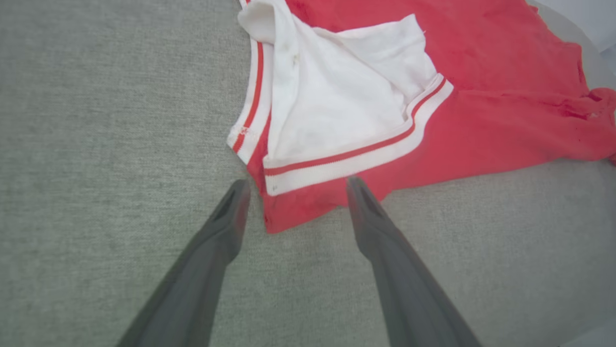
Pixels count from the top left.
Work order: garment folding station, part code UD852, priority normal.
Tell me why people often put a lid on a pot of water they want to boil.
A lid keeps the heat in, so the water boils faster.
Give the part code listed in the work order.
The part code is UD852.
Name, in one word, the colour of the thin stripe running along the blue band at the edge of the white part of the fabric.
Red
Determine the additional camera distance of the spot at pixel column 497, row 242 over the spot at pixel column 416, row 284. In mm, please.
118
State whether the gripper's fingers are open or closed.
The gripper's fingers are open.
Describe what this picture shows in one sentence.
A red and white piece of fabric lies crumpled on a plain grey surface, with two dark gripper fingers reaching in from the bottom edge.
